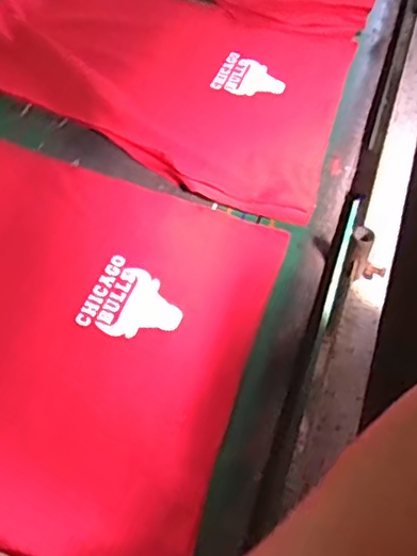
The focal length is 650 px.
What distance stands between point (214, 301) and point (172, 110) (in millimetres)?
249

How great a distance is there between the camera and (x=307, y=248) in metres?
0.68

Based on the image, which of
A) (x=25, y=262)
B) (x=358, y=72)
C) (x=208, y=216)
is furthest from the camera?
(x=358, y=72)

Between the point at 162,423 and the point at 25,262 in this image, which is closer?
the point at 162,423

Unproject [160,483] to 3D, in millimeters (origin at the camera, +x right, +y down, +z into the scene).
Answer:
(-37, 152, 527)

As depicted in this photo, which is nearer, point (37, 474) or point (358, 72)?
point (37, 474)

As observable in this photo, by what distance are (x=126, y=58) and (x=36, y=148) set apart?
173 millimetres

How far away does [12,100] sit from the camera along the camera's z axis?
73.4 centimetres

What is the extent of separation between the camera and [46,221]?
64.2 centimetres

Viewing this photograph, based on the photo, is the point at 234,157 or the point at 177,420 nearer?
the point at 177,420

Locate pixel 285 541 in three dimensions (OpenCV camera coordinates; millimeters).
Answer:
(42, 145, 402)

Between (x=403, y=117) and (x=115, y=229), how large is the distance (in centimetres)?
41.1

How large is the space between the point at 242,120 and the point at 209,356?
30.3 centimetres

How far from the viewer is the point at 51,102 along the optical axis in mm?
731

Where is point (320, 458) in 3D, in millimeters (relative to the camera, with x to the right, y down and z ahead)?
(89, 142, 569)

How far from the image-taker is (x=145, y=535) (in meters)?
0.50

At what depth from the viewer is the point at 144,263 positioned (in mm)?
636

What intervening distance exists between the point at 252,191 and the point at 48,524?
1.223 ft

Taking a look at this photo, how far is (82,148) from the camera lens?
0.71 m

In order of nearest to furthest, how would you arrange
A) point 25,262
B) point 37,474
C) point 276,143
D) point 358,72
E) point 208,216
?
point 37,474 < point 25,262 < point 208,216 < point 276,143 < point 358,72

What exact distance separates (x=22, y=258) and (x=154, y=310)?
13.4 cm

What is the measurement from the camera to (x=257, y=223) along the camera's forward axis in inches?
26.97

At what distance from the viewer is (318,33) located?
872 mm
